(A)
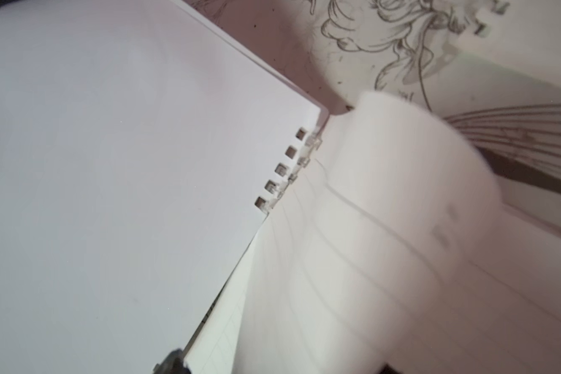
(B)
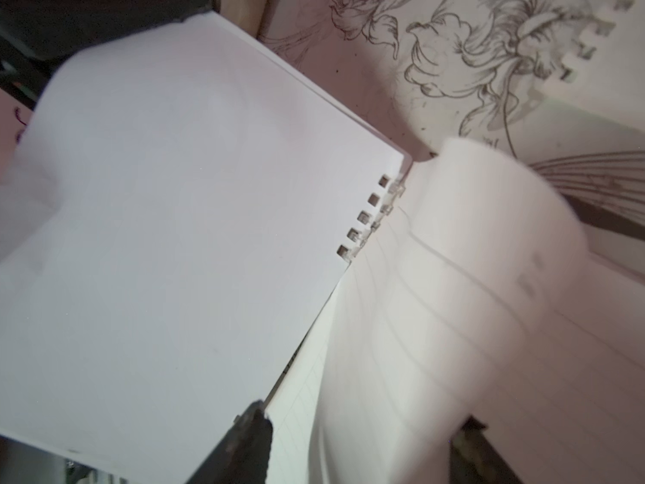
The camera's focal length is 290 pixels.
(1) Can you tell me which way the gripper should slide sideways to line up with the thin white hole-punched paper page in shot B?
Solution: Left
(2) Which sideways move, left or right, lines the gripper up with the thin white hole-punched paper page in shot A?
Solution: Left
